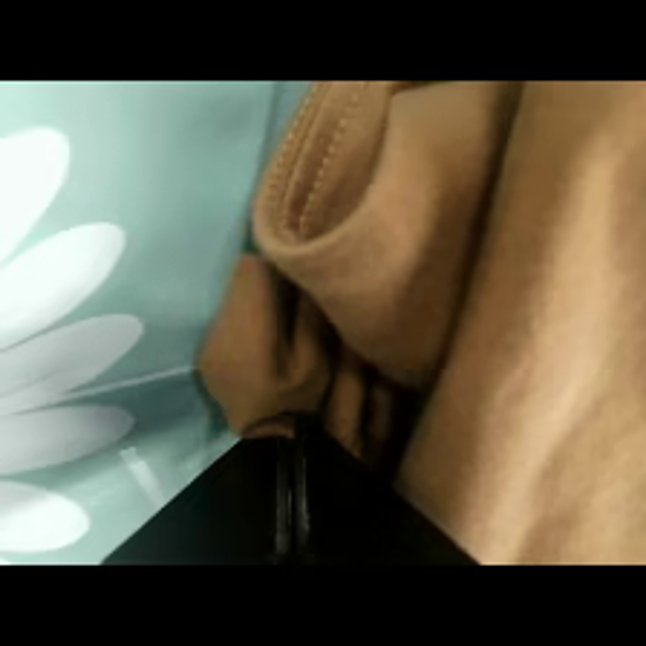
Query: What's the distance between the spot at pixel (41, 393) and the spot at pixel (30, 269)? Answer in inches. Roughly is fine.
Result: 1 in.
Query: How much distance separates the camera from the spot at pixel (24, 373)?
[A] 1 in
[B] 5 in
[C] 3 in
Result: B
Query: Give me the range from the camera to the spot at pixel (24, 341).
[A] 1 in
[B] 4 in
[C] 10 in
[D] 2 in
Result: B
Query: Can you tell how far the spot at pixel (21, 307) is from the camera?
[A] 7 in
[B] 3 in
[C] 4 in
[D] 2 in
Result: C
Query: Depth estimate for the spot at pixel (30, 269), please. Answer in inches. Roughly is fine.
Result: 4 in.
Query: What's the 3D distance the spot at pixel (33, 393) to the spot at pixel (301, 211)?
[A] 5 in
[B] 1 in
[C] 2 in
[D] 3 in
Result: C
